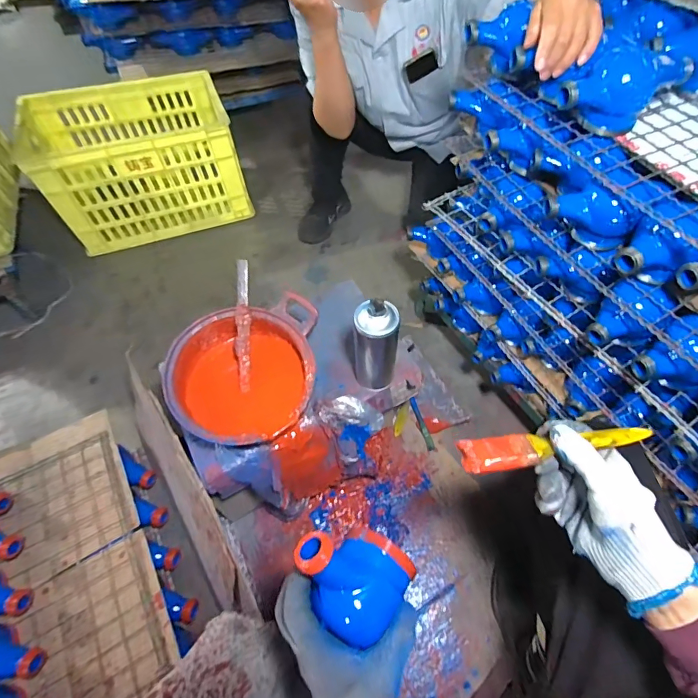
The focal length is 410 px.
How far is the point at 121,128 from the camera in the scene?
4.575 feet

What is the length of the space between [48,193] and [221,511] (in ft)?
3.14

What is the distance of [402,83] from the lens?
0.93m

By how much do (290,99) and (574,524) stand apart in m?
1.81

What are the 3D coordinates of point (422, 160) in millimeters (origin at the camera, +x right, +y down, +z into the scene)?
(210, -521, 1104)

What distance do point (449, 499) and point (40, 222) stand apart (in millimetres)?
1379

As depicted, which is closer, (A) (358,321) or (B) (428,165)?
(A) (358,321)

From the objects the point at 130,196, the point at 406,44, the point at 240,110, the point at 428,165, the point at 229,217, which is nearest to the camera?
the point at 406,44

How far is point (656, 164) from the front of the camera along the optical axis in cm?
48.6

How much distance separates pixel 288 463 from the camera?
66.5cm

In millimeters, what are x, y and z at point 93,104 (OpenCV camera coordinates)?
(-765, -748, 1342)

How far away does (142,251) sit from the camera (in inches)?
53.41

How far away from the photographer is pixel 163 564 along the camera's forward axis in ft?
2.48

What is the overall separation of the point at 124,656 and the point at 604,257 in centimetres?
91.6

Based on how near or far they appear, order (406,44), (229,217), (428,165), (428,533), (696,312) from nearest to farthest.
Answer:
1. (696,312)
2. (428,533)
3. (406,44)
4. (428,165)
5. (229,217)

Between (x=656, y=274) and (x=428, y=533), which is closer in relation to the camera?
(x=656, y=274)

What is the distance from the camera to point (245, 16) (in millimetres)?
1452

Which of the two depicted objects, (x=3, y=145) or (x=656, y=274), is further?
(x=3, y=145)

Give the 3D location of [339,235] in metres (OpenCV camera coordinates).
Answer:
(-0.023, -0.375, 1.363)

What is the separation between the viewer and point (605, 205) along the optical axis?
496mm

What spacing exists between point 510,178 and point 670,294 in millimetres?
293

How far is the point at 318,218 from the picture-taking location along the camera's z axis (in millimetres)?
1290

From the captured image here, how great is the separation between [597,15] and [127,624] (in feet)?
3.57
